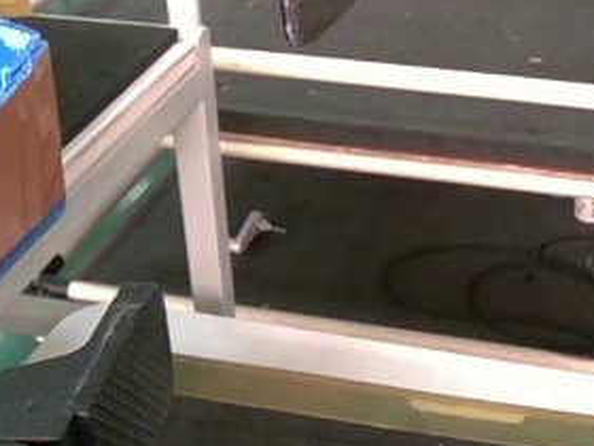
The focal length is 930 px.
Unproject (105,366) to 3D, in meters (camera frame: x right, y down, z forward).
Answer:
(-0.026, 0.020, 0.130)

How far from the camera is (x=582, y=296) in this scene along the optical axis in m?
1.738

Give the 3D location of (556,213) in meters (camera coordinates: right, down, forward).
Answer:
(0.575, -0.021, 1.990)

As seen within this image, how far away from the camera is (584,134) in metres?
1.212

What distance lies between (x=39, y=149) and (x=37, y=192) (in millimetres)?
20

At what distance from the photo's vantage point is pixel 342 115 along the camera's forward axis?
125.2cm

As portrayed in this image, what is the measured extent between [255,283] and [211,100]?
98.8cm

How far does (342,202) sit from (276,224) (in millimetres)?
167

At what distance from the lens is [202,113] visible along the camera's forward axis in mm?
823

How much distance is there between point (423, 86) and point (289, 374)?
24.19 inches

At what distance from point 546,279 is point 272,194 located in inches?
25.10

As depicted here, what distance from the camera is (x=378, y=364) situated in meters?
0.739

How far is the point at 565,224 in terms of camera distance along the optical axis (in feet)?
6.416

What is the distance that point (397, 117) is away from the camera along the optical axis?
125.0 centimetres

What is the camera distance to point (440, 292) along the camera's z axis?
176.0 cm

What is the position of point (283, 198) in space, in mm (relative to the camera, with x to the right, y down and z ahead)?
(-24, -52, 2059)

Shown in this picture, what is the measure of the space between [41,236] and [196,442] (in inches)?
9.62

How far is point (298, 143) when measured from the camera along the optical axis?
1.255m
